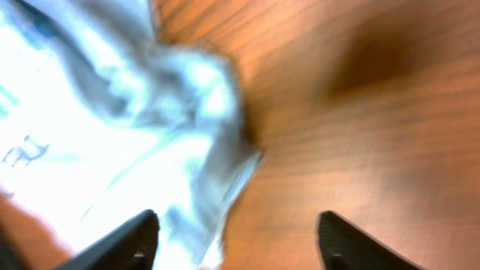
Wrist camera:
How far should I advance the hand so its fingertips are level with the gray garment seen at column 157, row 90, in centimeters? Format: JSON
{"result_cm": 5.8}
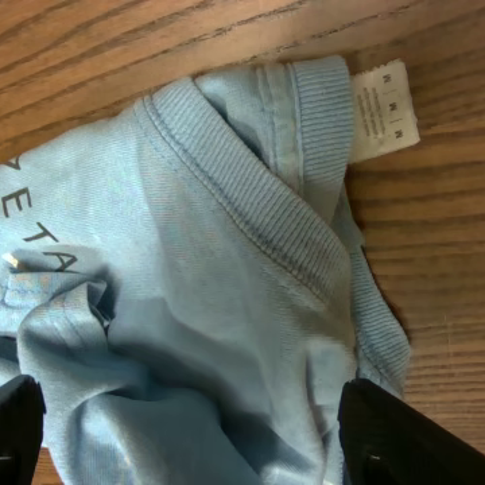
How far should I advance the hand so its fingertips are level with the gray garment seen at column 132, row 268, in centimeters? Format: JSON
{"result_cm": 7.4}
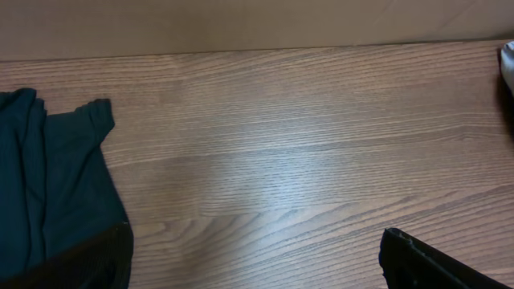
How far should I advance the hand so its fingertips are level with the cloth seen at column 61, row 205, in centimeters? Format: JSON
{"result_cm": 20.0}
